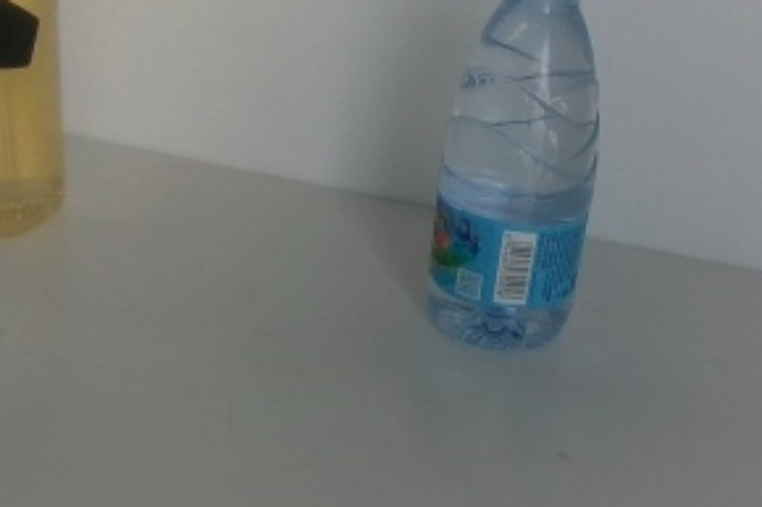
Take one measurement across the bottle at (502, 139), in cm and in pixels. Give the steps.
Actual size: about 6.1 cm
Edges: (448, 132), (594, 153)
Apparent size = sqrt((594 - 448)^2 + (153 - 132)^2) = 148 px
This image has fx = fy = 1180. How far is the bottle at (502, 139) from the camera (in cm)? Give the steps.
Distance from the camera = focal length * actual size / apparent size = 1180 * 6.1 / 148 = 48.6 cm
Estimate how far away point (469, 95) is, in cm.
49.0
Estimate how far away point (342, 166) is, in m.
0.658
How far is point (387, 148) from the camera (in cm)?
64.7
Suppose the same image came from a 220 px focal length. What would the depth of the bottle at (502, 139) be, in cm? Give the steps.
Distance from the camera = focal length * actual size / apparent size = 220 * 6.1 / 148 = 9.1 cm
